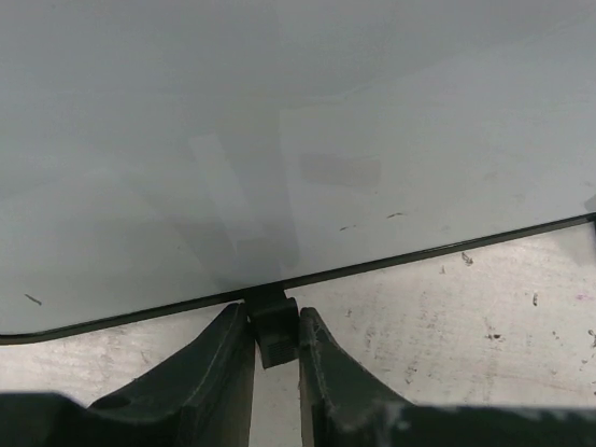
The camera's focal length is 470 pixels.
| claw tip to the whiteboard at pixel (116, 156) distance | 8 centimeters |
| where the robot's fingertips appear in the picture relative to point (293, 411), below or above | above |
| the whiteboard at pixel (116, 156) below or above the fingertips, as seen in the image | above |
